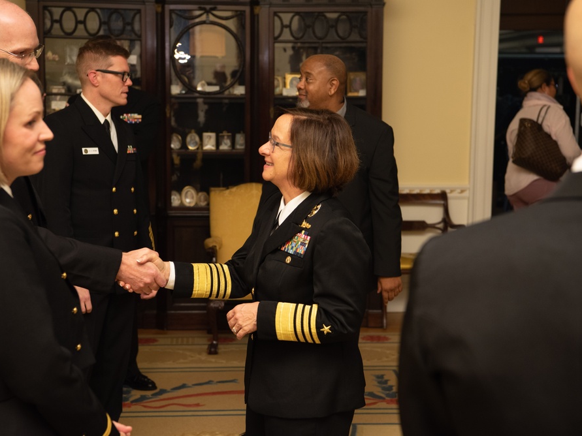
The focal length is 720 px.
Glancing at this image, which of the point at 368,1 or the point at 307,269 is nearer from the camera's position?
the point at 307,269

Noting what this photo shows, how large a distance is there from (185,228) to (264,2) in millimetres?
1873

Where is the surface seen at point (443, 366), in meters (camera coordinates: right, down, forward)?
(0.22, 0.21, 1.04)

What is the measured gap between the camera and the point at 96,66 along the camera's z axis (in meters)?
3.60

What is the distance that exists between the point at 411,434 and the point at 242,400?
10.7 feet

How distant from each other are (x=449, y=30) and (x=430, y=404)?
17.3 feet

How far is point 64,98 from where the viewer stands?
217 inches

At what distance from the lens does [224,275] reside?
2.62m

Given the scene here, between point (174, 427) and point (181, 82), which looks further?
point (181, 82)

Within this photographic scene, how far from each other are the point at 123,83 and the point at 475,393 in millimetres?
2972

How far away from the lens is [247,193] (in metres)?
5.57

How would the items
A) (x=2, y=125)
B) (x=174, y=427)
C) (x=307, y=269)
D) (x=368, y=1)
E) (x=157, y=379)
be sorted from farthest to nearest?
(x=368, y=1) > (x=157, y=379) > (x=174, y=427) > (x=307, y=269) > (x=2, y=125)

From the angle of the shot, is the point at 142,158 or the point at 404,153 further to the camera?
the point at 404,153

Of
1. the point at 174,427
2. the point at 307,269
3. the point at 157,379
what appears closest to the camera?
the point at 307,269

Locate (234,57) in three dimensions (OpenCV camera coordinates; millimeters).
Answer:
(-449, -1272, 5658)

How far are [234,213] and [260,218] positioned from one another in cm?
291

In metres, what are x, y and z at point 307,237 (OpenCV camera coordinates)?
(0.05, 0.06, 2.29)

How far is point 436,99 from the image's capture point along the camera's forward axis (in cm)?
599

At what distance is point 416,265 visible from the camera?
3.49ft

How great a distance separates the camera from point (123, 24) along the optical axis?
18.0 ft

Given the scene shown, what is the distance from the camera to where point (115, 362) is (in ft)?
11.9

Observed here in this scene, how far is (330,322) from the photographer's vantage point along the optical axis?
7.22 ft

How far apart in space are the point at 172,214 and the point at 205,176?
43 centimetres
